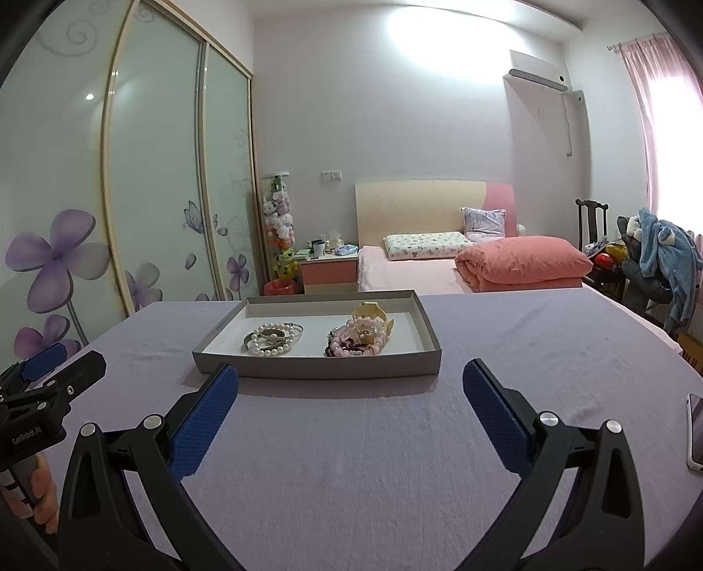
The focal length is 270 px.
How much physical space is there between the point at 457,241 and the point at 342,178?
110.1 centimetres

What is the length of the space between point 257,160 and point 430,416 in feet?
8.199

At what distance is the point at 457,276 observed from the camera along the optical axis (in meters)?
1.540

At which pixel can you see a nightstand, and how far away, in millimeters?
(330, 268), 2110 millimeters

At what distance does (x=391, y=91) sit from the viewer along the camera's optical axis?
1.948 m

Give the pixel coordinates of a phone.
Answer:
[695,433]

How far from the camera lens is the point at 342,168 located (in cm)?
219.8

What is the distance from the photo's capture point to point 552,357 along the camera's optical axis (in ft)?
0.959

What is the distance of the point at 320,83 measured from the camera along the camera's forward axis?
1.946m

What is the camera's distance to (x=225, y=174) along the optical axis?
1691mm

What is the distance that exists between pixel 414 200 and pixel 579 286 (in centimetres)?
150.2

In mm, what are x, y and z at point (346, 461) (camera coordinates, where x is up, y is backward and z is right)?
(-155, -202, -4)

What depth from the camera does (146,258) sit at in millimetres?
982

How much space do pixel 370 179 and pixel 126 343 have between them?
217.9cm

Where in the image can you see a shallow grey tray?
(317, 370)

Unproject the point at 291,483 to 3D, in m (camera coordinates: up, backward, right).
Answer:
(-0.167, -0.180, -0.051)

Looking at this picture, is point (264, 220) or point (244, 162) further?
point (264, 220)

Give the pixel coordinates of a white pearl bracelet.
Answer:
(269, 338)

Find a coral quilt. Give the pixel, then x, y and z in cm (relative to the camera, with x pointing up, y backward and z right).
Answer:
(523, 264), at (10.0, -110.4, 82.0)

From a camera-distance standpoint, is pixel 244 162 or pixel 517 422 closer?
pixel 517 422

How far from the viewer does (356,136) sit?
2103 millimetres
